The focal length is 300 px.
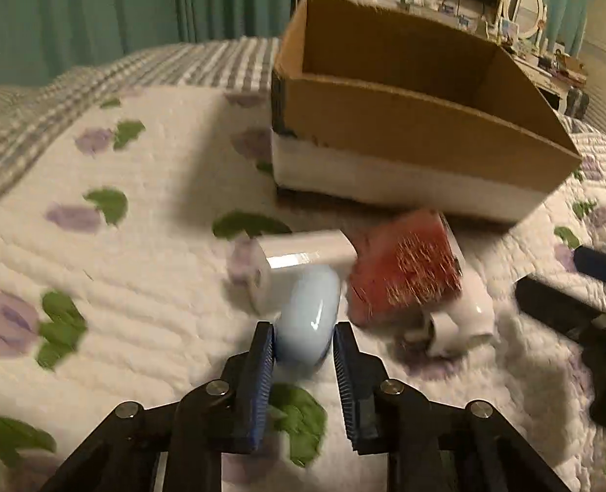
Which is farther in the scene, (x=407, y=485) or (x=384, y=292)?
(x=384, y=292)

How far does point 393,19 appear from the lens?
23.0 cm

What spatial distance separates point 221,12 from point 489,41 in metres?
2.122

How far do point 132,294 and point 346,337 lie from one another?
11.4 cm

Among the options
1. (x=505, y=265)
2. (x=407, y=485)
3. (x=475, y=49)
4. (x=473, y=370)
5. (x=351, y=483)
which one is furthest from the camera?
(x=475, y=49)

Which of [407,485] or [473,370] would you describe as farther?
[473,370]

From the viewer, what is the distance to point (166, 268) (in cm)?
16.4

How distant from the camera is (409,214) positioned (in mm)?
191

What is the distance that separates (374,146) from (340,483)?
17.5cm

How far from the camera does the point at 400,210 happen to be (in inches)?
8.39

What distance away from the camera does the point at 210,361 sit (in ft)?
0.450

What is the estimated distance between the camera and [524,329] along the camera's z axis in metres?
0.163

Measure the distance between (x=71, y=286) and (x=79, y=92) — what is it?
1.048 feet

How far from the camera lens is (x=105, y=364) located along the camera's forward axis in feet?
0.378

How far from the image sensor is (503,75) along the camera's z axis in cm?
22.5

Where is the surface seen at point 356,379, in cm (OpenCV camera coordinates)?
(1.6, 4.0, 8.3)

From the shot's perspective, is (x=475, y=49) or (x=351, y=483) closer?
(x=351, y=483)

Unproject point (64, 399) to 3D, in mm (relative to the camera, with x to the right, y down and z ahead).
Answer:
(-114, 72, 94)

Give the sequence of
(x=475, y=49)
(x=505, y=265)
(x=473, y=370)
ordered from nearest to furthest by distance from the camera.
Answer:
(x=473, y=370) < (x=505, y=265) < (x=475, y=49)

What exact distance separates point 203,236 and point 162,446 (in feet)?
0.468

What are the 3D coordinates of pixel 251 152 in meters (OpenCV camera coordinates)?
(-0.044, -0.080, 0.244)

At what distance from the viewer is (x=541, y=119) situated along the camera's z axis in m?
0.179

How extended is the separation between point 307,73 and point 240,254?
0.230 metres
